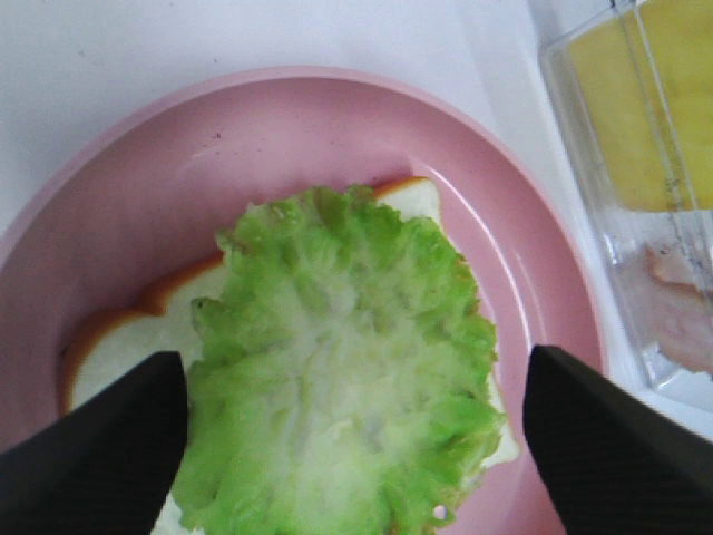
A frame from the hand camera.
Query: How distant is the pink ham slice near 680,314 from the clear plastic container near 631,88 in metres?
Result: 0.101
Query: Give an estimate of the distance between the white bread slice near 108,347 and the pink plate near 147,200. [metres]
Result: 0.042
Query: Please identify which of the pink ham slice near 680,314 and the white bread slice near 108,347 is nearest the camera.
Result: white bread slice
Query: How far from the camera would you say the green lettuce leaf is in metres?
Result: 0.165
